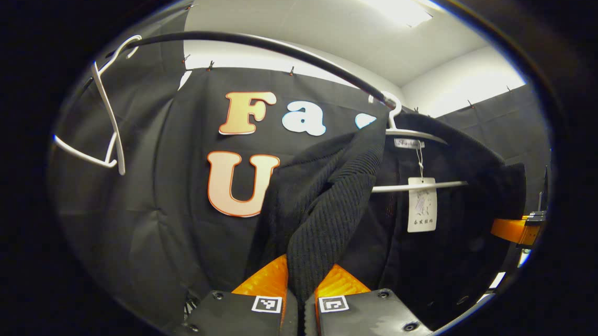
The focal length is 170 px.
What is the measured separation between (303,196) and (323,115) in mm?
830

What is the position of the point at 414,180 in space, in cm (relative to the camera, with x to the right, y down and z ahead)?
(17.6, 2.0, 21.1)

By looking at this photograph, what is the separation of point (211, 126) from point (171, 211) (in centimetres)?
50.2

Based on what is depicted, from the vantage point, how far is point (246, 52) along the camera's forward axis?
3.871 feet

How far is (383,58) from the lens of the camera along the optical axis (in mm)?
1637

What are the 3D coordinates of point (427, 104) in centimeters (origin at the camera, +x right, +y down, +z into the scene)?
(192.0, -112.1, 177.9)

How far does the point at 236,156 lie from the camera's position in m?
0.717

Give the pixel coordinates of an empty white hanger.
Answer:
[112,119]

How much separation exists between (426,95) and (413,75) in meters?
0.440

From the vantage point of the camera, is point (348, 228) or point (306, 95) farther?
point (306, 95)

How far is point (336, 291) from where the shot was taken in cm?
6.7

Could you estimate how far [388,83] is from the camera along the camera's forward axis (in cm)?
210.6

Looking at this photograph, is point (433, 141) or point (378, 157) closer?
point (378, 157)

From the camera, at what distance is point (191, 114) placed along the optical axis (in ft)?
2.355

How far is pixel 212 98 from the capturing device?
76.2 cm

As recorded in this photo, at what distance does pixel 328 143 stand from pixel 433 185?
0.182 meters

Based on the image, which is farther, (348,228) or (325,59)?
(325,59)

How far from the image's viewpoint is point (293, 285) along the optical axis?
74 millimetres
